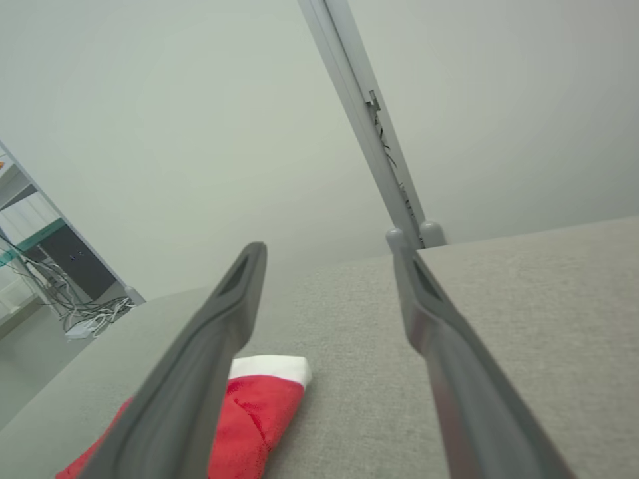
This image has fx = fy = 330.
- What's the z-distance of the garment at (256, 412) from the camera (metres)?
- Roughly 0.20 m from the viewpoint.
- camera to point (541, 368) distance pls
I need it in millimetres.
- I'd say 180 mm.
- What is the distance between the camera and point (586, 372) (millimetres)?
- 167 mm or so.
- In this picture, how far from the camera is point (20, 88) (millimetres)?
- Maybe 797 mm.
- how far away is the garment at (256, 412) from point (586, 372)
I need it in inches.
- About 7 in.
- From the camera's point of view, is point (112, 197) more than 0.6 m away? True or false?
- true
